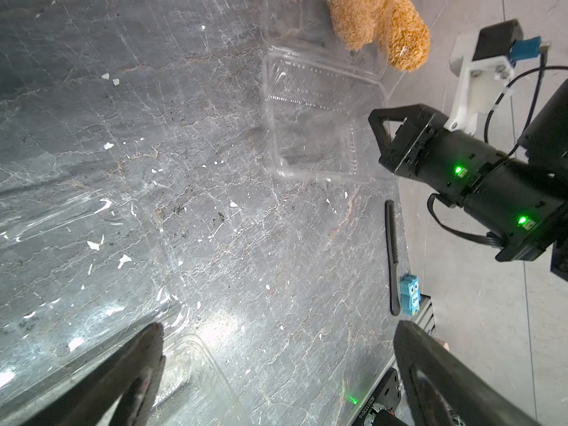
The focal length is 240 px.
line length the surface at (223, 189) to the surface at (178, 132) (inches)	2.6
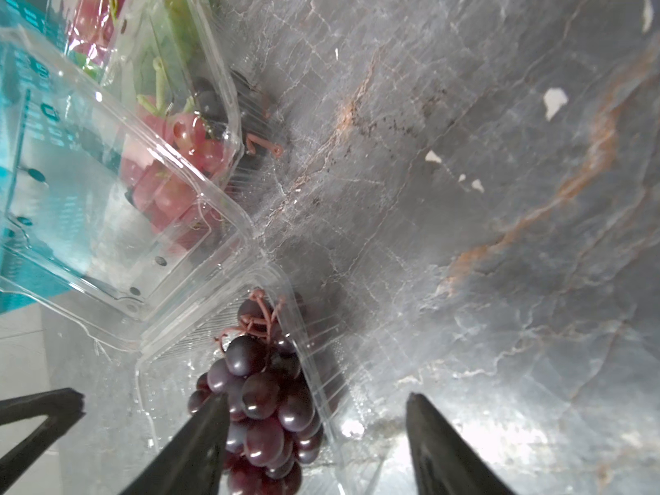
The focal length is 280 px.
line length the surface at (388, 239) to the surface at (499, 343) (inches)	2.7
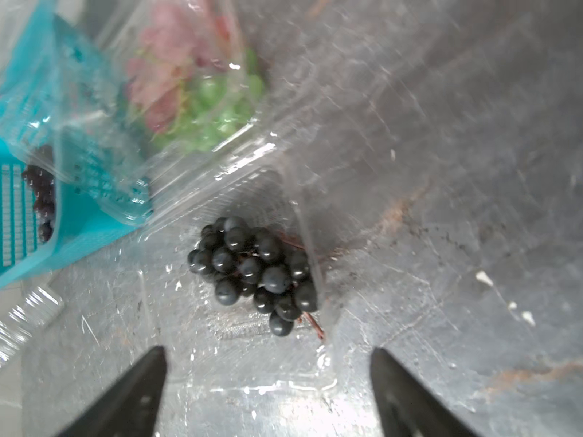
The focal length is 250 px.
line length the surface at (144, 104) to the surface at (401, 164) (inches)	8.1
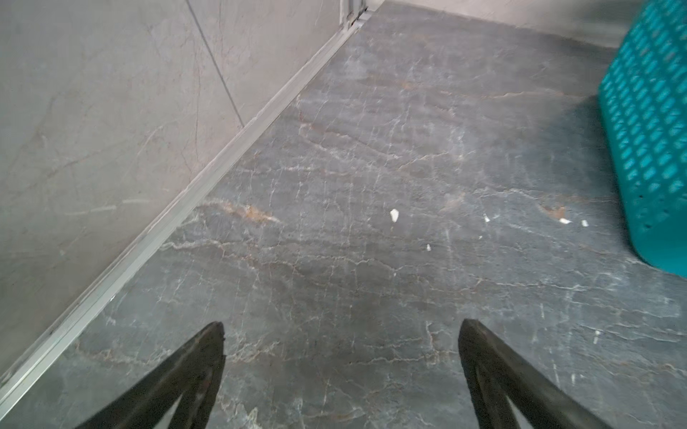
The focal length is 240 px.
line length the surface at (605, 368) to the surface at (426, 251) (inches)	4.4
